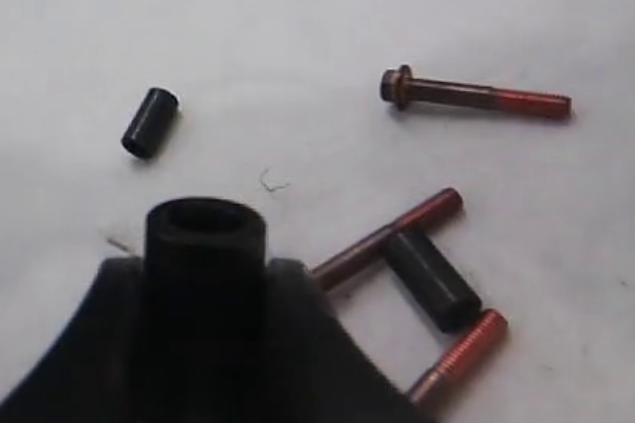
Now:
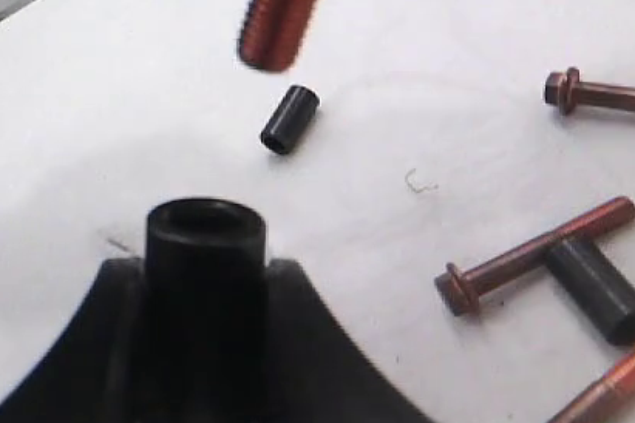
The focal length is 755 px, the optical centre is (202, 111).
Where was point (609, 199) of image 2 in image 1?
[438, 192]
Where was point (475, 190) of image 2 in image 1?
[322, 187]
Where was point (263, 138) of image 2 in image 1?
[124, 142]
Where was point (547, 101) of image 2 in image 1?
[384, 97]
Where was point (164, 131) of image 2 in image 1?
[25, 140]
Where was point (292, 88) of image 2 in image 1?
[152, 91]
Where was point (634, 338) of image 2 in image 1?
[462, 325]
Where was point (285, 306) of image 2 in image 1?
on the gripper
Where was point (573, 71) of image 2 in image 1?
[405, 69]
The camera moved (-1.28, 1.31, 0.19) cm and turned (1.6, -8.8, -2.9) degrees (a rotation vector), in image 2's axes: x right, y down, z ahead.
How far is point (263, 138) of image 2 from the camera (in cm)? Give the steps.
Match in image 1: (124, 142)
Lens distortion: small
Without the rotation = (124, 142) rotated by (-1.6, 8.8, 2.9) degrees = (238, 162)
Parallax in x = 238 − 263 = -25 px
Pixels from centre = 238 − 202 = 36 px
Depth = (focal length × move right − pixels from centre × move ahead) / parallax = (755 × (-1.28) − 36 × 0.19) / (-25) = (-966.4 − 6.84) / (-25) = -973.24 / (-25) = 38.9 cm
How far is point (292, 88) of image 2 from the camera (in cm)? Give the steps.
Match in image 1: (152, 91)
Lens distortion: small
Without the rotation = (152, 91) rotated by (-1.6, 8.8, 2.9) degrees = (269, 113)
Parallax in y = 113 − 88 = 25 px
Pixels from centre = 113 − 111 = 2 px
Depth = (focal length × move down − pixels from centre × move ahead) / parallax = (755 × 1.31 − 2 × 0.19) / 25 = (989.05 − 0.38) / 25 = 988.67 / 25 = 39.5 cm
